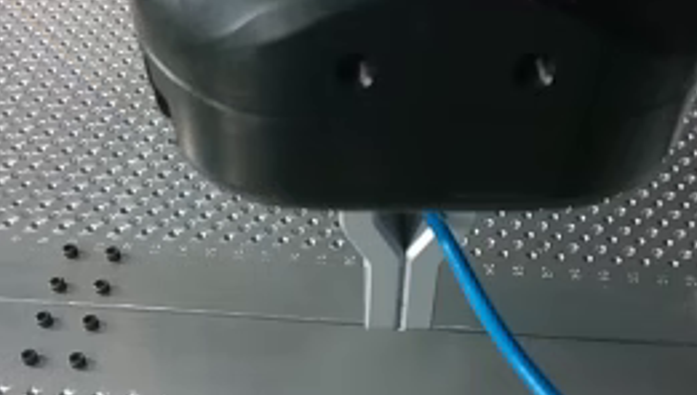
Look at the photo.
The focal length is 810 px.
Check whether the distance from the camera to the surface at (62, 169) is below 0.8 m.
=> Yes.
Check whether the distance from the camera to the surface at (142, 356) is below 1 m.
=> Yes.
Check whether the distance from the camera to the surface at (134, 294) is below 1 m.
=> Yes.
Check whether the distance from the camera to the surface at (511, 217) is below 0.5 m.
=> No.
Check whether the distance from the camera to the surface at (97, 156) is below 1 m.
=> Yes.
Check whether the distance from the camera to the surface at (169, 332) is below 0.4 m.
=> No.
